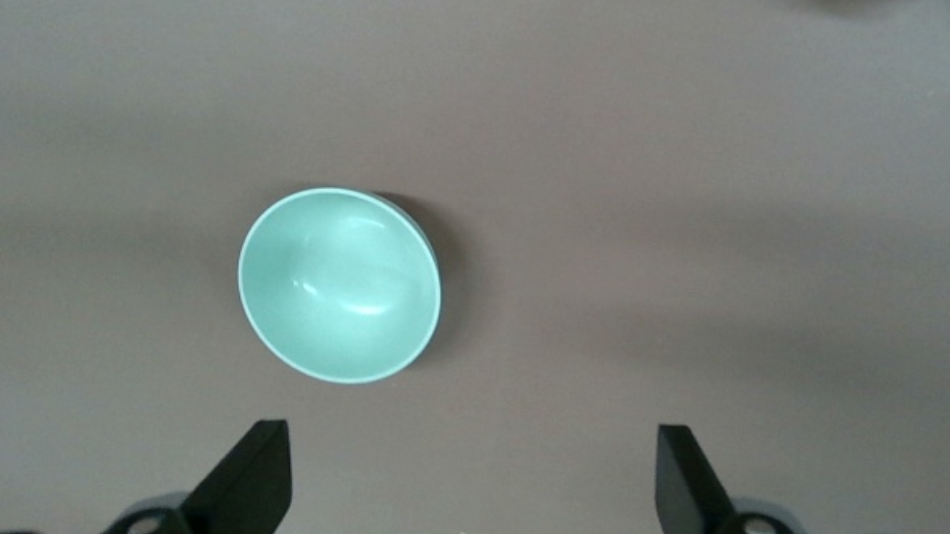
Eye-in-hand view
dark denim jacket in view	False.
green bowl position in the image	339,284
